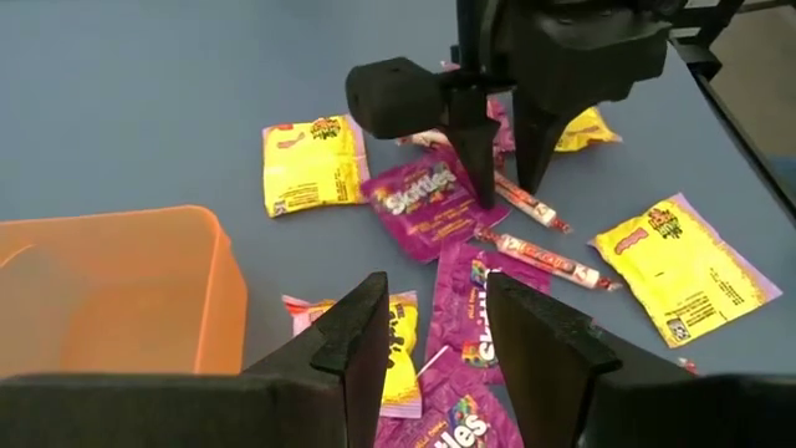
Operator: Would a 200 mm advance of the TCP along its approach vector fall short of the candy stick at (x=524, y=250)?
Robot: Nope.
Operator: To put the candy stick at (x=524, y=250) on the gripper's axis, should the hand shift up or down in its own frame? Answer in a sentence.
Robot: In the tool frame, the vertical direction toward the candy stick at (x=524, y=250) is down.
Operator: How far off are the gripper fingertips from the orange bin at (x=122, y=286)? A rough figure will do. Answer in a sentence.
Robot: The orange bin at (x=122, y=286) lies roughly 230 mm from the fingertips.
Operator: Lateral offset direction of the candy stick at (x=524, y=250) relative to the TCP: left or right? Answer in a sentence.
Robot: The candy stick at (x=524, y=250) is positioned to the gripper's right.
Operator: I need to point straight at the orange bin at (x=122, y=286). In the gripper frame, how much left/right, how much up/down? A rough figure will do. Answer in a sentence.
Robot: In the end effector's frame, pointing the fingers straight at the orange bin at (x=122, y=286) calls for a shift of 183 mm to the left and 64 mm down.
